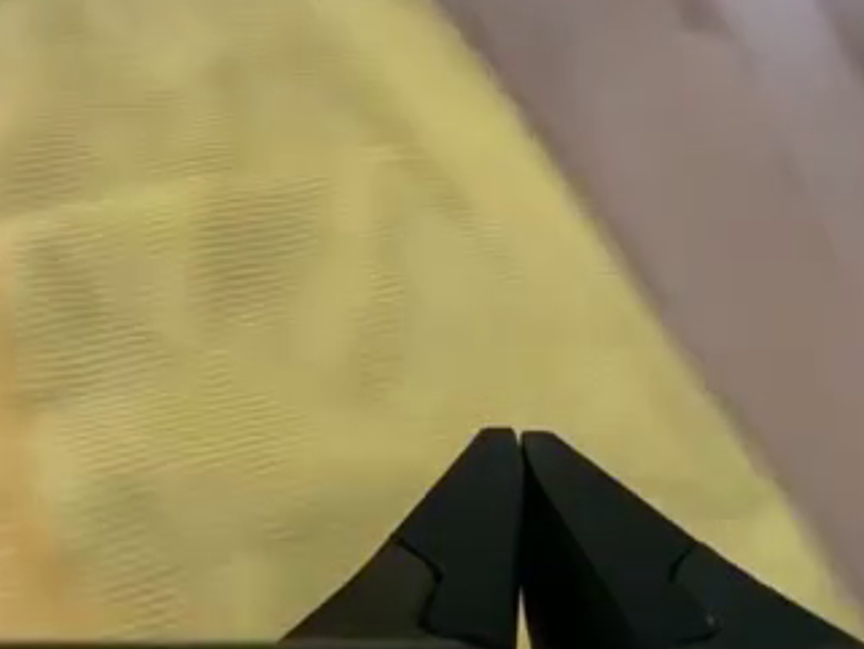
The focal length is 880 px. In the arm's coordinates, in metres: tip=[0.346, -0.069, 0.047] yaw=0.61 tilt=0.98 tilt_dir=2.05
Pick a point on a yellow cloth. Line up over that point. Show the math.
Yellow cloth: at (205, 259)
Where the gripper would land: (445, 624)
Offset right in the picture ~ -0.055 m
Offset up in the picture ~ 0.076 m
Picture right, in the arm's axes = (cos(yaw), sin(yaw)) = (cos(0.61), sin(0.61)) = (0.820, 0.573)
Picture up, in the arm's axes = (-sin(yaw), cos(yaw)) = (-0.573, 0.820)
Move = offset right * picture right + offset up * picture up = -0.055 * (0.820, 0.573) + 0.076 * (-0.573, 0.820) = (-0.089, 0.031) m
New position = tip + move = (0.346, -0.069) + (-0.089, 0.031) = (0.257, -0.038) m
Distance to move = sqrt((-0.089)**2 + 0.031**2) = 0.094 m
Lined up to begin with (within 0.02 m)? 0.094 >= 0.02, so no
